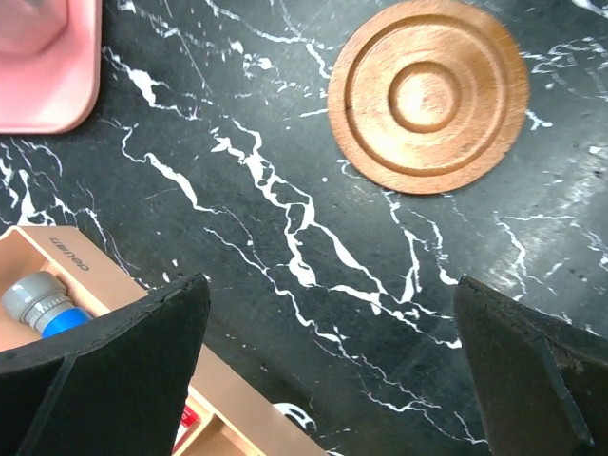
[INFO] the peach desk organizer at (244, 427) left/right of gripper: left
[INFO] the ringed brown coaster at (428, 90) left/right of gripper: right
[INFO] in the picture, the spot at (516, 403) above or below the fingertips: below
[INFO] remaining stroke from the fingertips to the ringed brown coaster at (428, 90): 5.0 inches
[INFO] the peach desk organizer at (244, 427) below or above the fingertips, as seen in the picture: below
